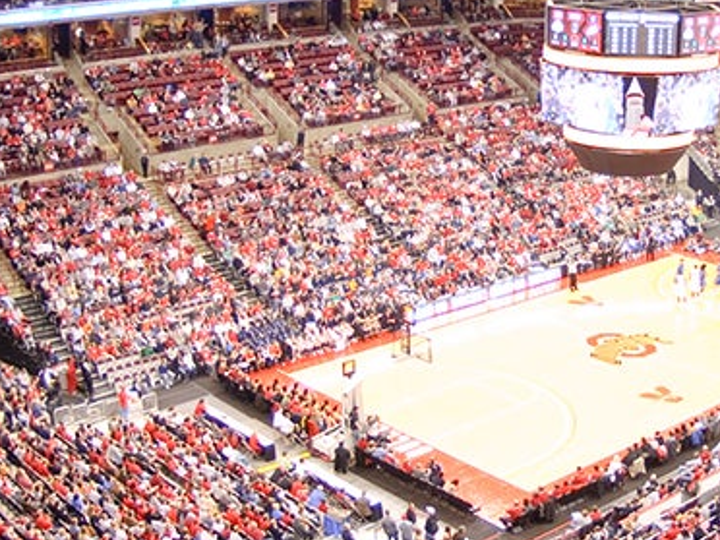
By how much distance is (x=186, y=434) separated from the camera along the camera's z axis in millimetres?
31147

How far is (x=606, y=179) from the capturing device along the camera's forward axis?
48816 mm

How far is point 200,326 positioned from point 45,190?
6315mm

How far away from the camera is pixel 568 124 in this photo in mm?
35650

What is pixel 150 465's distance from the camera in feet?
93.4

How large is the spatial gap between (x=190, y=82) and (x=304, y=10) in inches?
283

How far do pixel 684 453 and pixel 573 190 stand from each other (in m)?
17.0

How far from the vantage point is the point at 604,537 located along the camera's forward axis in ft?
86.4

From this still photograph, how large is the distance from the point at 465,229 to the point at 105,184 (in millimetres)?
9634

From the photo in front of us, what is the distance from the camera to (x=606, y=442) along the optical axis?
32476 mm

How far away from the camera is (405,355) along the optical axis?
38.2 m

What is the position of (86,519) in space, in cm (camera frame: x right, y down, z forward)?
(-413, 387, 2518)

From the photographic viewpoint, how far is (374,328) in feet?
129

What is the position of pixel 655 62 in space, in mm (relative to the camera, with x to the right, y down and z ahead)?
(6460, -4578, 33376)

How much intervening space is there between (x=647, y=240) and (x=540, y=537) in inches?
797

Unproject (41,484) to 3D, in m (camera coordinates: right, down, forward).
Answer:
(-4.97, 3.44, 26.15)

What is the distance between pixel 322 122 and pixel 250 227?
23.0ft

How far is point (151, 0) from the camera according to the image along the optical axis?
47353 mm
